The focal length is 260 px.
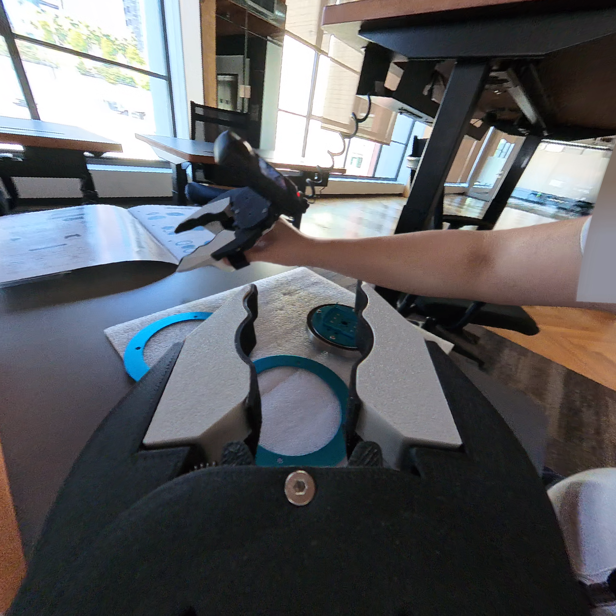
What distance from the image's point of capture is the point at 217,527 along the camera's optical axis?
45 mm

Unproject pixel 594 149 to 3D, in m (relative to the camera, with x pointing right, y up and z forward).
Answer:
(4.859, 2.691, 4.375)

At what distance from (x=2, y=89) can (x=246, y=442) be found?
358.1 cm

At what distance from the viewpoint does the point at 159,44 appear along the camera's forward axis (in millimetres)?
2605

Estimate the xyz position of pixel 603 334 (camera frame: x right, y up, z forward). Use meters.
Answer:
(2.319, -0.207, 2.025)

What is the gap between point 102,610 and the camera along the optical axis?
3.7cm

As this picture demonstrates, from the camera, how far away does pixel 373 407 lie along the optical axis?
6.9 cm

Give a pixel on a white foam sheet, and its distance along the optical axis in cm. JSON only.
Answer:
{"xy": [283, 320], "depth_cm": 33.5}

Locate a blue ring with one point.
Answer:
[135, 353]

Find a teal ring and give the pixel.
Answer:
(300, 361)

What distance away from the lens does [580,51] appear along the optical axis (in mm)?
480

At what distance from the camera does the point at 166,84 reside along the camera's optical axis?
9.104 ft

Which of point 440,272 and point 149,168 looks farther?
point 149,168

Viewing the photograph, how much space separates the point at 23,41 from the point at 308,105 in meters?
3.190

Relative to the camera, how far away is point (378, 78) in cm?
78.2

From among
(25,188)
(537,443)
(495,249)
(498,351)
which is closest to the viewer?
(537,443)

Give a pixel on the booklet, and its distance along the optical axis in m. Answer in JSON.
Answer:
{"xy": [83, 240], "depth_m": 0.386}

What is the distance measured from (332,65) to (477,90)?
467.0 cm

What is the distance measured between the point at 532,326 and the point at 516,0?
971mm

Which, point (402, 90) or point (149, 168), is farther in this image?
point (149, 168)

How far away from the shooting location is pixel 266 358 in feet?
0.874
